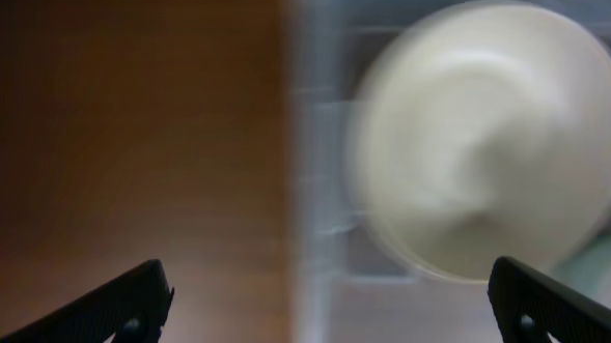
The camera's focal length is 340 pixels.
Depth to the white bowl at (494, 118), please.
~11.6 inches

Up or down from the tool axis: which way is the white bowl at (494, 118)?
Down

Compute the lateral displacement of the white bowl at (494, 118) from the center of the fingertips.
Right: 5.6 inches

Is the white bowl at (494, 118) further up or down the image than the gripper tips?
Up

